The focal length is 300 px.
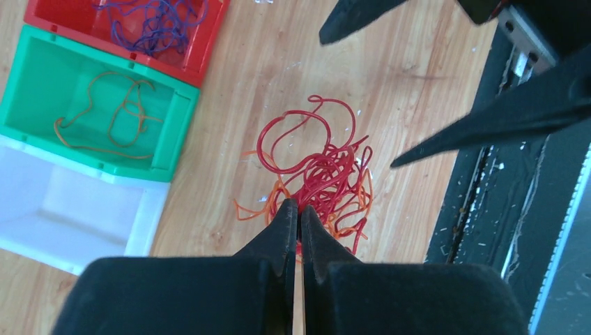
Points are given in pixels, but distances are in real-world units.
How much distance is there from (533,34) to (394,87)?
0.240 meters

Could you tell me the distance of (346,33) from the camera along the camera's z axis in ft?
0.573

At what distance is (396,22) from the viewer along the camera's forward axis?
379 mm

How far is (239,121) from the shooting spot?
393 mm

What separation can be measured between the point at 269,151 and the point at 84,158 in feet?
0.676

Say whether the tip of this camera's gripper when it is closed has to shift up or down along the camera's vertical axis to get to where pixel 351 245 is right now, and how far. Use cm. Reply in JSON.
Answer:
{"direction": "down", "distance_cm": 8.1}

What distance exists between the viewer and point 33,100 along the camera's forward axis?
34.1cm

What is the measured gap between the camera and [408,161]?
0.150 metres

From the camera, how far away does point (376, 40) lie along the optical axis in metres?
0.381

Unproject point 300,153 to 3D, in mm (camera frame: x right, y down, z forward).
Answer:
(0, -23, 394)

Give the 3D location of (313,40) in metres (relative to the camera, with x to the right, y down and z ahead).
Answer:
(0.017, -0.167, 0.384)

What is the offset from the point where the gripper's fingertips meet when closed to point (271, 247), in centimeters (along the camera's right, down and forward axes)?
(-0.8, 0.4, -6.1)

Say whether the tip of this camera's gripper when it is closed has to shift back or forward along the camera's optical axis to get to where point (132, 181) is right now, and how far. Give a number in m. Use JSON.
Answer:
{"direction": "forward", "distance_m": 0.187}

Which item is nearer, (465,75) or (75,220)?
(465,75)

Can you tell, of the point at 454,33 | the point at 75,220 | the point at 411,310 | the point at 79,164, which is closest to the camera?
the point at 411,310

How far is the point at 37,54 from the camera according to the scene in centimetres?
32.8

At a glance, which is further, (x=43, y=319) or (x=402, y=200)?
(x=43, y=319)

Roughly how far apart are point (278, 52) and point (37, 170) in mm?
342

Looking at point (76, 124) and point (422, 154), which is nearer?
point (422, 154)

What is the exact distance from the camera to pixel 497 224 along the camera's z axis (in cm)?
39.1

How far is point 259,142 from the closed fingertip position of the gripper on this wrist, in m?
0.244

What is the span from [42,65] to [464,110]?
507mm

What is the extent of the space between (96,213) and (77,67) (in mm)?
193

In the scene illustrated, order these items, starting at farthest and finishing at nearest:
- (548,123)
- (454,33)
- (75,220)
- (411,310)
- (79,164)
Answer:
(75,220)
(454,33)
(79,164)
(548,123)
(411,310)

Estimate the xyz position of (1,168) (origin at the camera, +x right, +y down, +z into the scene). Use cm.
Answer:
(-33.5, -0.2, 33.4)

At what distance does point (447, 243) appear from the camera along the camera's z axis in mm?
399

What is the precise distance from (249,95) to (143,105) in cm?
14.1
